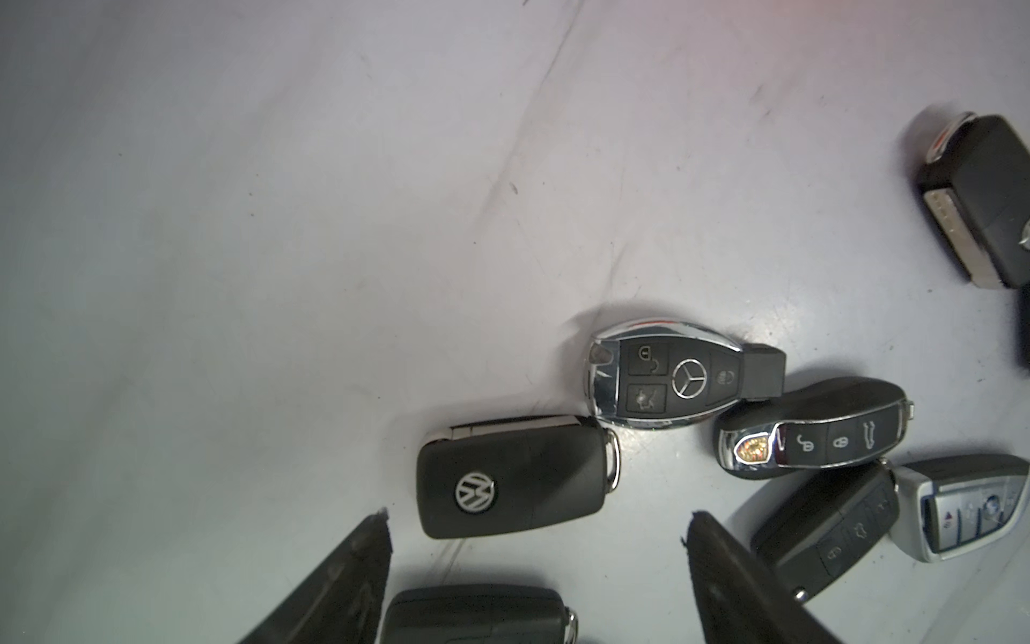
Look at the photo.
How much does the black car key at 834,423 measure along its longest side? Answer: Roughly 3.2 inches.
